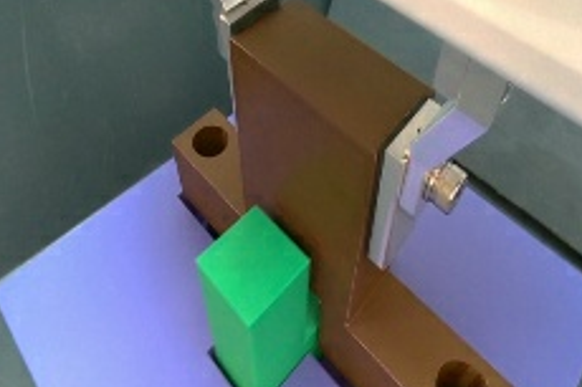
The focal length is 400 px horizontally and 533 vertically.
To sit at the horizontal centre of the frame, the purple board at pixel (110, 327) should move right.
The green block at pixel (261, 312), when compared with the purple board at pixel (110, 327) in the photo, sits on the right.
